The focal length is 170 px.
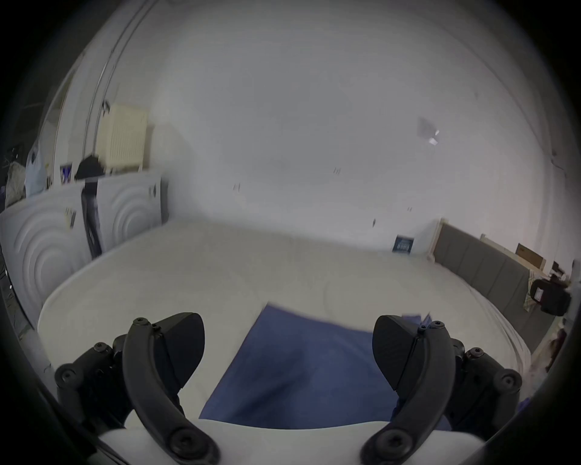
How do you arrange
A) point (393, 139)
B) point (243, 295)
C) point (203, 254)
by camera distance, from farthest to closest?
point (393, 139)
point (203, 254)
point (243, 295)

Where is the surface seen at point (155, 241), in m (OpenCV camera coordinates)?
(-0.679, 0.041, 0.693)

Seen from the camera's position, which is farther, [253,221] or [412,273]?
[253,221]

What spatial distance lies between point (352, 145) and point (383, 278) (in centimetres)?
82.3

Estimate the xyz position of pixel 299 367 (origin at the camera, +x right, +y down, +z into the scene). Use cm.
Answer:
(1.9, 29.9, 31.1)

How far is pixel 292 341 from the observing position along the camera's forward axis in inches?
14.86

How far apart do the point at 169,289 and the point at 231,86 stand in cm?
128.2

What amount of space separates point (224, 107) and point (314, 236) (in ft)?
3.649

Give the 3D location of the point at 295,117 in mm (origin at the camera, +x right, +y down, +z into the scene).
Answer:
(31, -738, 942)

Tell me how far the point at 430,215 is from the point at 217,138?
1690 mm

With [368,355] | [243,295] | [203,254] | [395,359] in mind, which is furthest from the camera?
[203,254]

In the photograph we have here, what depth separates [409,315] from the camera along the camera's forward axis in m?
0.485

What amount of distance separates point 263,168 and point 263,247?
0.525 m

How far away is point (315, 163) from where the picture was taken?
1.031 m

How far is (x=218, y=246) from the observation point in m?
0.781

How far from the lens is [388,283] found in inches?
27.13

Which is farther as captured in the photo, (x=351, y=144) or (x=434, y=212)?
(x=434, y=212)

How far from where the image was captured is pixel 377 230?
114.0 cm

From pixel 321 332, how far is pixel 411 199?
3.771 ft

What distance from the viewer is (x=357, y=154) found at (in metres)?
0.992

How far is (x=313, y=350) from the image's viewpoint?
359 millimetres

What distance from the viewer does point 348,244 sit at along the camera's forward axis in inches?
45.20

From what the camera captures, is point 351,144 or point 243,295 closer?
point 243,295
